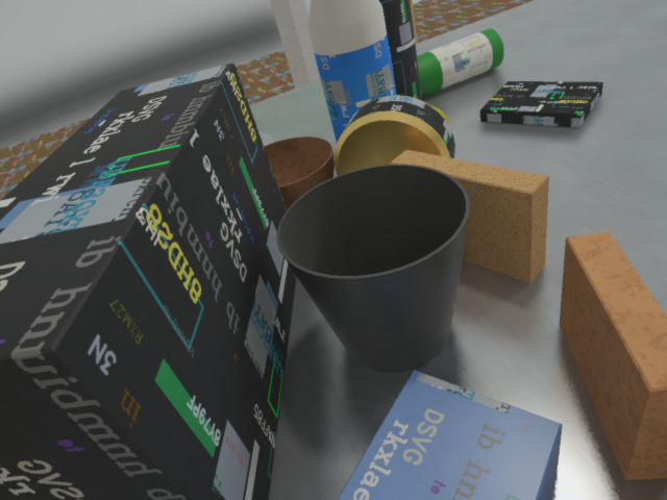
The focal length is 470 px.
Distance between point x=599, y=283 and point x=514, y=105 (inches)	11.6
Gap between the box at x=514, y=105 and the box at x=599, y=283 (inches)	8.8
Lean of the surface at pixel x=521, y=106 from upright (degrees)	88
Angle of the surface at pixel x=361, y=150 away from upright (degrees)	0
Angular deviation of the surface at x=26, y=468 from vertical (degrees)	0
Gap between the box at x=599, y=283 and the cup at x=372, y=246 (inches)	1.7
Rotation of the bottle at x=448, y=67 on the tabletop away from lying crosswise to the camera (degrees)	22
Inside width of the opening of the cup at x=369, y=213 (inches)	3.5
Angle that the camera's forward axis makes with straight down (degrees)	54
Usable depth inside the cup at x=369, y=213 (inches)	3.0
